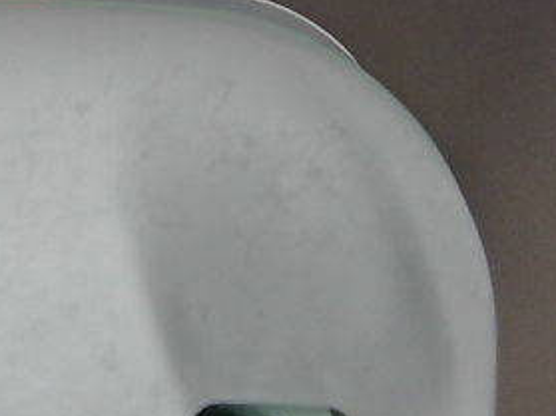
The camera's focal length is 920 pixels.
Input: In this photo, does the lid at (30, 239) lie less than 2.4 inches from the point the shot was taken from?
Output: Nope
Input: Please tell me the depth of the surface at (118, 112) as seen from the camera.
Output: 5.7 inches
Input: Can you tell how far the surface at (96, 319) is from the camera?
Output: 5.8 inches
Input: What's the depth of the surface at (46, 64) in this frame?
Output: 5.7 inches
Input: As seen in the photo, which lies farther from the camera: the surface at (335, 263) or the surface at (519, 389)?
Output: The surface at (519, 389)
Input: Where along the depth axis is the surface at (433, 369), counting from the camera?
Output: 6.2 inches
